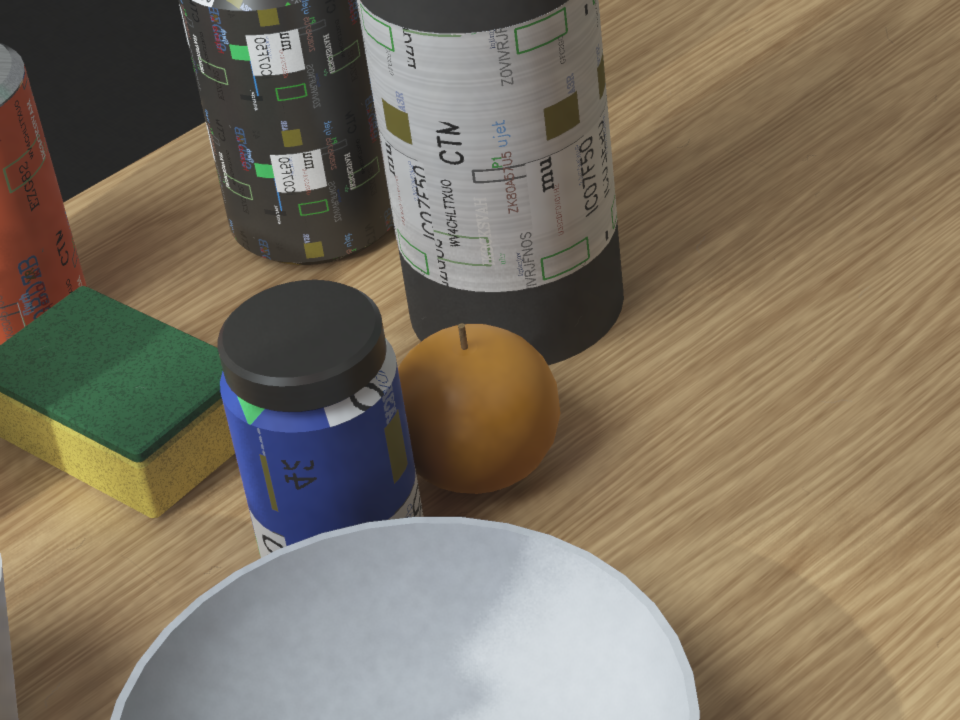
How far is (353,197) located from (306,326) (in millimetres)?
187

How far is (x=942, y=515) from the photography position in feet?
2.59

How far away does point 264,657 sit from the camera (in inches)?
29.10

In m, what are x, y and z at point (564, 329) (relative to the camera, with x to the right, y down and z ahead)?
(0.033, -0.012, 0.868)

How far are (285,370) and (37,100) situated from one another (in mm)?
1575

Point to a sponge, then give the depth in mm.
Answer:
(115,400), 832 mm

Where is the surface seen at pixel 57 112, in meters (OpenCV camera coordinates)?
(-0.420, -0.246, 2.211)

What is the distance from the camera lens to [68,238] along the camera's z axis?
907 mm

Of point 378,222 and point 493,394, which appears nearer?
point 493,394

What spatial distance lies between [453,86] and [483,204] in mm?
52

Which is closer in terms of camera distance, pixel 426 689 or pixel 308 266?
pixel 426 689

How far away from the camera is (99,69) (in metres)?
2.27

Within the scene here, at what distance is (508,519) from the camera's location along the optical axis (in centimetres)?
81.1

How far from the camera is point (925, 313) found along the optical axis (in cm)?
87.5

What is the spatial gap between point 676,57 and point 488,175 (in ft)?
0.82

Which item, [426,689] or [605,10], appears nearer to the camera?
[426,689]

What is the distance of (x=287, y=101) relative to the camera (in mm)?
884

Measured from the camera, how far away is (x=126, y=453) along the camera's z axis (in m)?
0.81
